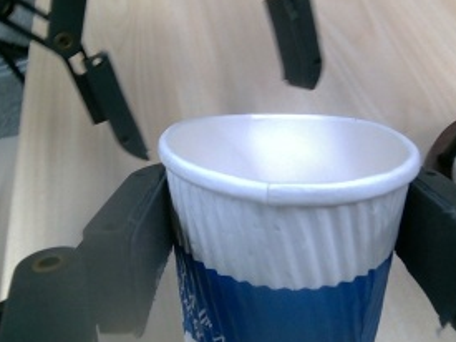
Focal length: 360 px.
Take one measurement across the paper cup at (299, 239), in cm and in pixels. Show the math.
Actual size ≈ 4.8 cm
Opposite edges: (179, 239), (395, 239)
Apparent size = 395 − 179 = 216 px
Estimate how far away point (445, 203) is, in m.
0.078
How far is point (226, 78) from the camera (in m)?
0.251
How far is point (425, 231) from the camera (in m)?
0.082
